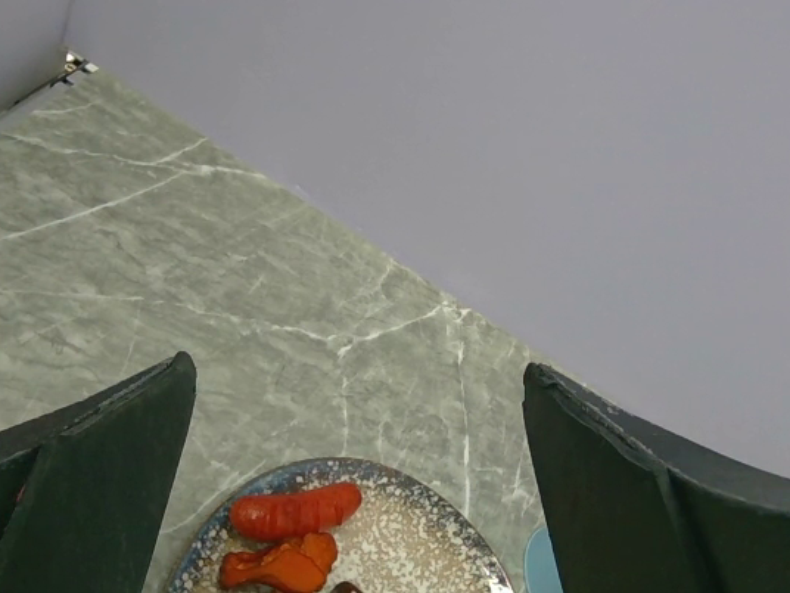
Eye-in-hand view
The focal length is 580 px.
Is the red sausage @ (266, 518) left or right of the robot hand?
Should be left.
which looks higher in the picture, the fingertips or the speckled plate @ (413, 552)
The fingertips are higher in the picture.
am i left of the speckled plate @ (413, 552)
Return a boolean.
True
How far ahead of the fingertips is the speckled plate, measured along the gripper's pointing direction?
Looks like 47 mm.
